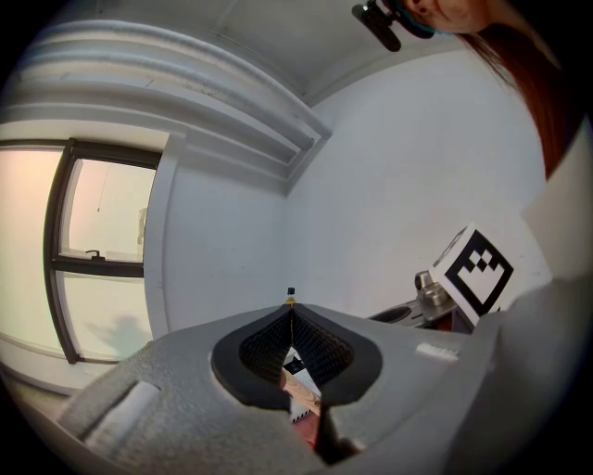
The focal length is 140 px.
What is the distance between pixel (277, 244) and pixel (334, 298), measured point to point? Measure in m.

My estimate is 0.650 metres.

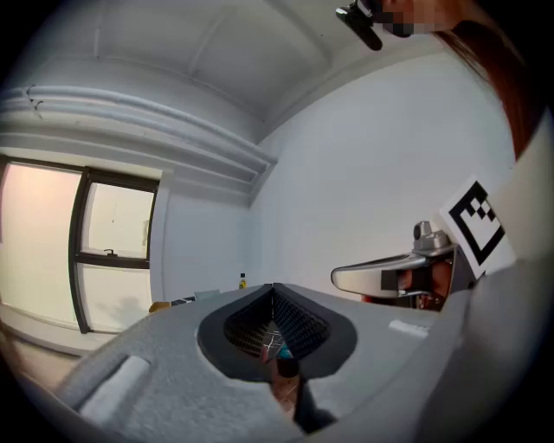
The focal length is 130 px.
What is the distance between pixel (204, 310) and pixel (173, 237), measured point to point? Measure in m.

My estimate is 1.344 metres.

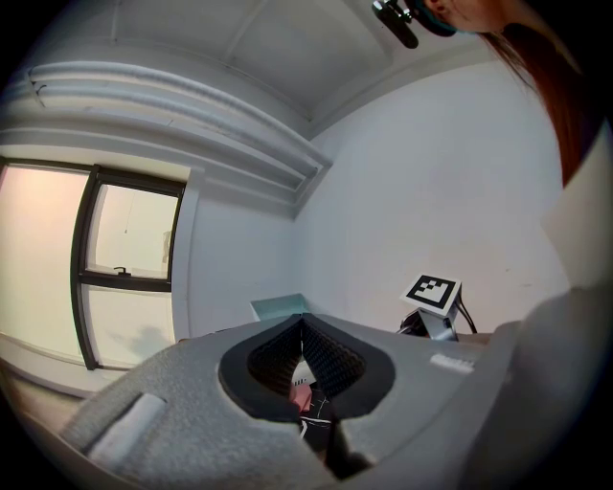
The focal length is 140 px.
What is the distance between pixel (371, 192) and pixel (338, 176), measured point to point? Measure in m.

My estimate is 0.369 metres.

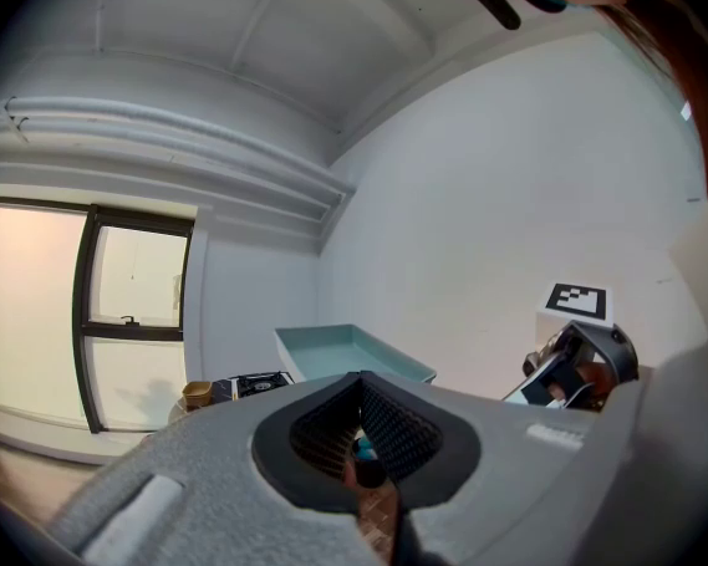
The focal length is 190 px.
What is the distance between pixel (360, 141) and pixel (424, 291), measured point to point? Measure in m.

My estimate is 1.498 metres.

